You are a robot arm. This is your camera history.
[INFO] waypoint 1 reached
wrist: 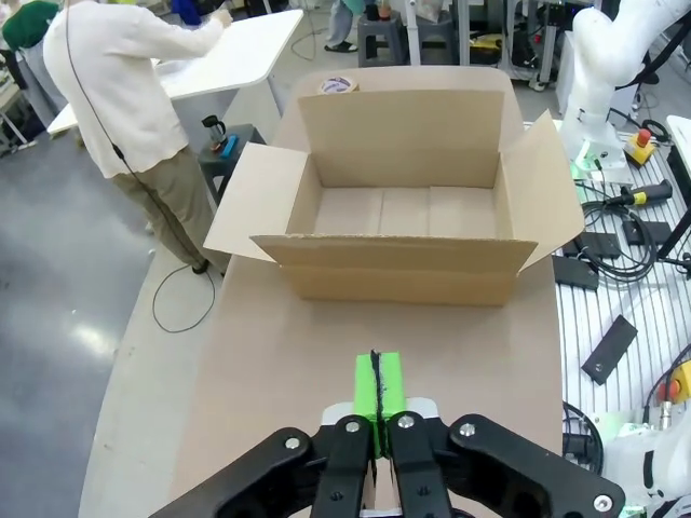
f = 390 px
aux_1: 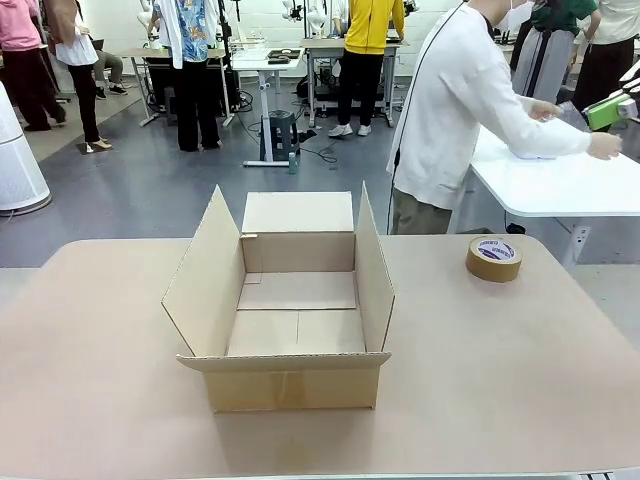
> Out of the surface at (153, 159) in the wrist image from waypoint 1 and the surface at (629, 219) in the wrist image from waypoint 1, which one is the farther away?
The surface at (153, 159) in the wrist image from waypoint 1
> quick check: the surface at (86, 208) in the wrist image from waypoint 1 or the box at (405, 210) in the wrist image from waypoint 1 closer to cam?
The box at (405, 210) in the wrist image from waypoint 1
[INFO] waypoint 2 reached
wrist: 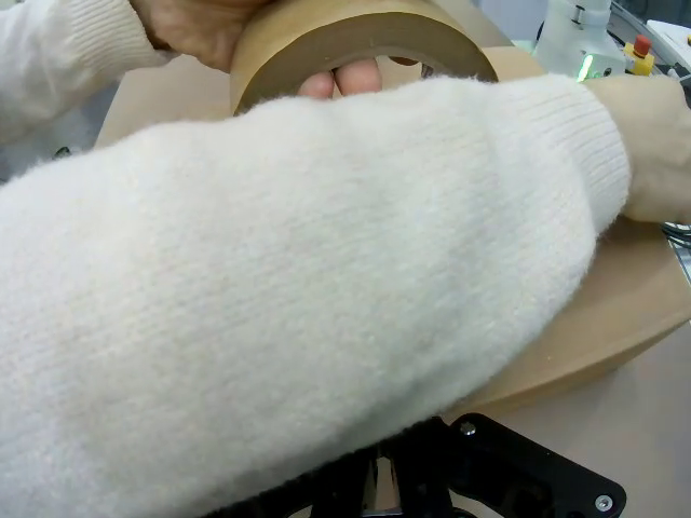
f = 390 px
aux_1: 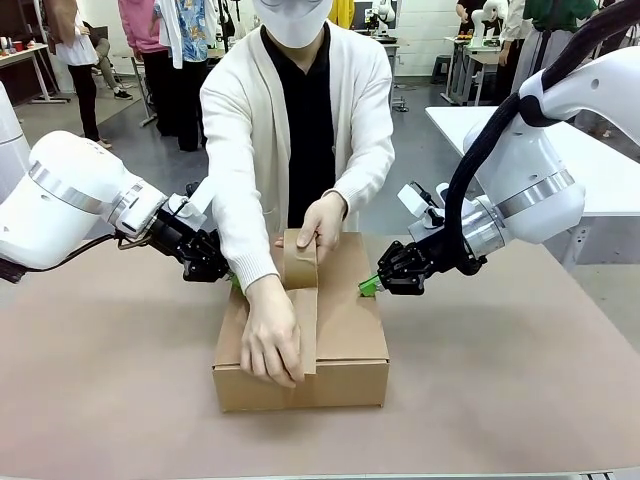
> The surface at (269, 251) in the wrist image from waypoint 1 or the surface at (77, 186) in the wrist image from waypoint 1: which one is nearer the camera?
The surface at (269, 251) in the wrist image from waypoint 1
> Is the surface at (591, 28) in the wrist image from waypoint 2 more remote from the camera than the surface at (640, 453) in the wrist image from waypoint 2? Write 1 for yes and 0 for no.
1
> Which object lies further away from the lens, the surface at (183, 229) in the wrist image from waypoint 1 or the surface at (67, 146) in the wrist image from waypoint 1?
The surface at (67, 146) in the wrist image from waypoint 1
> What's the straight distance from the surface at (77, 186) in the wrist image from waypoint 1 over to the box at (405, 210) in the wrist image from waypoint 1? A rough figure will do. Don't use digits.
Nine feet
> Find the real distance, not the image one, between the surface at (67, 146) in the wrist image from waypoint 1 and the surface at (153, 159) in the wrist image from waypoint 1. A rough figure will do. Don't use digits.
Nine feet
